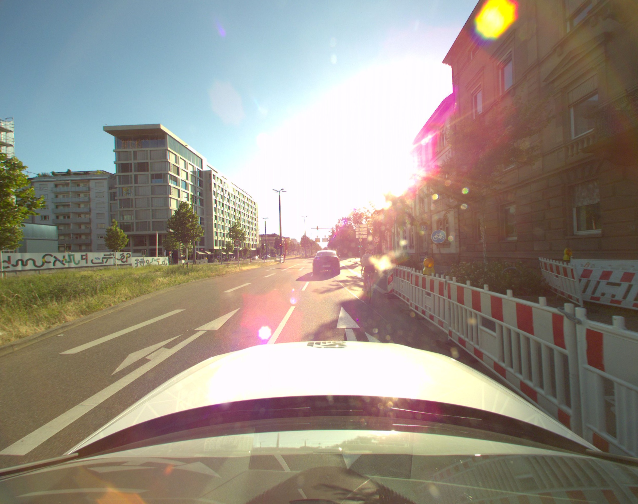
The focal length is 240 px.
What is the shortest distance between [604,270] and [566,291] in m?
0.96

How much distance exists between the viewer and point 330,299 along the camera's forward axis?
7775 millimetres

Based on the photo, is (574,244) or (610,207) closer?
(610,207)

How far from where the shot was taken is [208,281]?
13.7m

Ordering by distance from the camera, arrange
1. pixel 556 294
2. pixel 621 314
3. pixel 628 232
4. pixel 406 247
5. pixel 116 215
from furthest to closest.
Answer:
pixel 116 215, pixel 406 247, pixel 628 232, pixel 556 294, pixel 621 314

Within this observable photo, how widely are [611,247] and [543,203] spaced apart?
302 cm

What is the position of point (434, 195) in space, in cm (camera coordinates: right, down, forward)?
(454, -223, 975)

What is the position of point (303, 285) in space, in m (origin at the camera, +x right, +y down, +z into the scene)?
(-0.94, 1.64, 11.20)

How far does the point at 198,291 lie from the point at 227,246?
73036 millimetres

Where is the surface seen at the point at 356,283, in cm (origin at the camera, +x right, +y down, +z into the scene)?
(162, 160, 1190)

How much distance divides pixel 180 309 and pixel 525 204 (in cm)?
1483

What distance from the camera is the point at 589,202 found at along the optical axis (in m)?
8.66

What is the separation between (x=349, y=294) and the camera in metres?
8.63

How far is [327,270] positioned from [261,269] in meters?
9.32

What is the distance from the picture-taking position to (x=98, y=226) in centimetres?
6737

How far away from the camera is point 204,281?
13.7 m

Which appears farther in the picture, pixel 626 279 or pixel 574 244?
pixel 574 244

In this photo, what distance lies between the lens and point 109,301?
688 cm

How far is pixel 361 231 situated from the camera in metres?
38.5

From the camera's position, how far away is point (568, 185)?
931 cm

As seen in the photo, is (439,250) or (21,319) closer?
(21,319)

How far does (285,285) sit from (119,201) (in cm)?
7403

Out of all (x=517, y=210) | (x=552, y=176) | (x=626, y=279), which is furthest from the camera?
(x=517, y=210)
